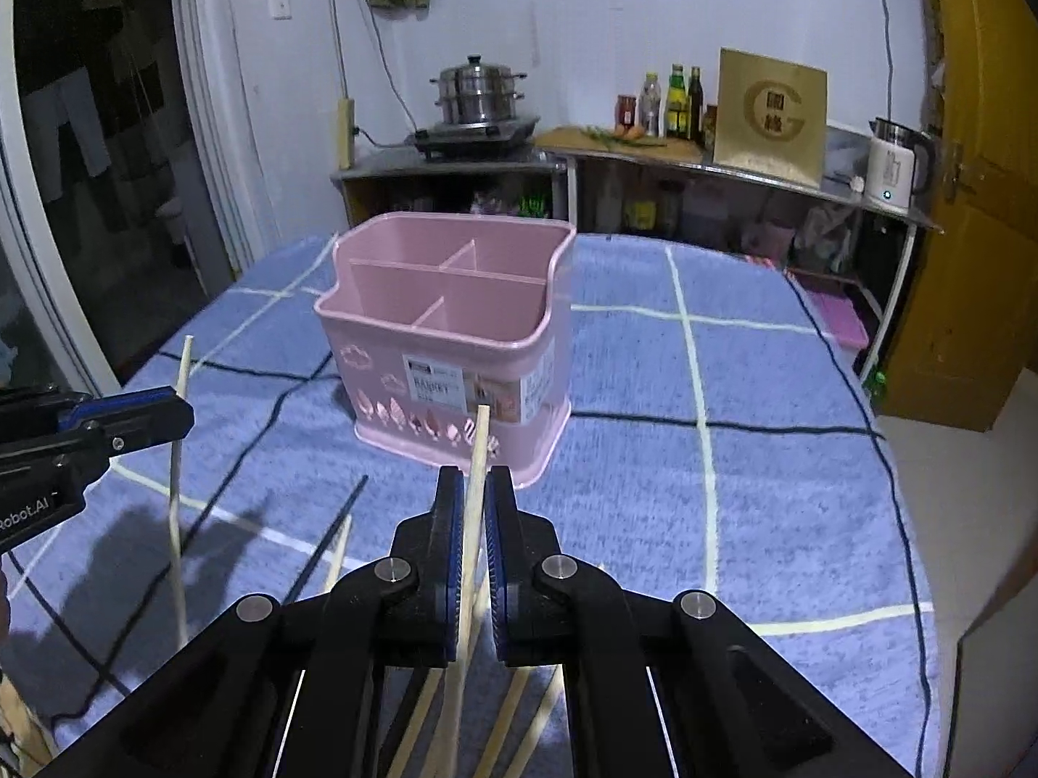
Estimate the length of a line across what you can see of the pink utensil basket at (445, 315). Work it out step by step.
Real size ≈ 17.1 cm
Edge pixels: (437, 465), (448, 215)
Apparent size = √((448 − 437)² + (465 − 215)²) = 250 px
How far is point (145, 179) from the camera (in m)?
2.36
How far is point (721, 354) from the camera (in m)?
0.36
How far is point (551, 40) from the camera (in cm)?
120.6
